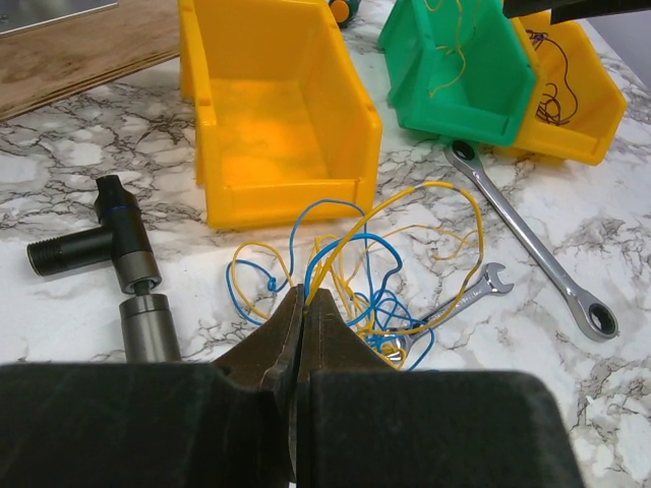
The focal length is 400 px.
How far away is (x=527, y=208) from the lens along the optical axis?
0.403m

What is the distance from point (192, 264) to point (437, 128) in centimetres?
25.4

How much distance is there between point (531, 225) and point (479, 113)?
122 mm

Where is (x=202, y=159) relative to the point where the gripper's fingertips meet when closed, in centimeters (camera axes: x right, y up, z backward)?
(-7.0, 7.3, -9.3)

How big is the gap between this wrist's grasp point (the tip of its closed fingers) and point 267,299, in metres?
0.129

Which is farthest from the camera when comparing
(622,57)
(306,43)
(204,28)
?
(622,57)

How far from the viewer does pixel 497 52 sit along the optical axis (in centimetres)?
41.9

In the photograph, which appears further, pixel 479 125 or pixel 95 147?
pixel 479 125

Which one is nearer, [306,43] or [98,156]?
[98,156]

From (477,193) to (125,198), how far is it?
30.9 centimetres

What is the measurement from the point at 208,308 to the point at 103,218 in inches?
3.35

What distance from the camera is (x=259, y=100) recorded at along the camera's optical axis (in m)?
0.357

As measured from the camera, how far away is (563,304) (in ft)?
1.165

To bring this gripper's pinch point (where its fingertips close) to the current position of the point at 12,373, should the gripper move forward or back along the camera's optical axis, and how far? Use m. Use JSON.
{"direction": "back", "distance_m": 0.117}

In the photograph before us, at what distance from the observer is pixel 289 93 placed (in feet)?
1.222

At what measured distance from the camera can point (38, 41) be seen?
0.299 meters

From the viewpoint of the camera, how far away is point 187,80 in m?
0.318

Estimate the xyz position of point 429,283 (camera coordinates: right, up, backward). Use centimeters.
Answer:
(8.2, -2.8, -32.1)

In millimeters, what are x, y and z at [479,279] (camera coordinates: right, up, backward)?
(129, -26, -338)

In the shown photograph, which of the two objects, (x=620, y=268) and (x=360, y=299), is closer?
(x=360, y=299)

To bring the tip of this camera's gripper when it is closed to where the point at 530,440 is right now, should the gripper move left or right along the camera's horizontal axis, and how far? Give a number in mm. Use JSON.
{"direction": "right", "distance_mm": 21}

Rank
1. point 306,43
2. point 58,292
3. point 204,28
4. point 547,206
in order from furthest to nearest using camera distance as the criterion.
point 547,206 → point 306,43 → point 204,28 → point 58,292

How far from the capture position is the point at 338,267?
0.986ft

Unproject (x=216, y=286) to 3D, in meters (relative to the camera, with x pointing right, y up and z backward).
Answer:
(-0.075, -0.025, -0.265)

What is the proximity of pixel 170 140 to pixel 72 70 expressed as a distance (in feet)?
0.286

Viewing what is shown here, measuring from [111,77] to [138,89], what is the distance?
0.069ft

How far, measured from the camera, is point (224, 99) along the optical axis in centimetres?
34.4
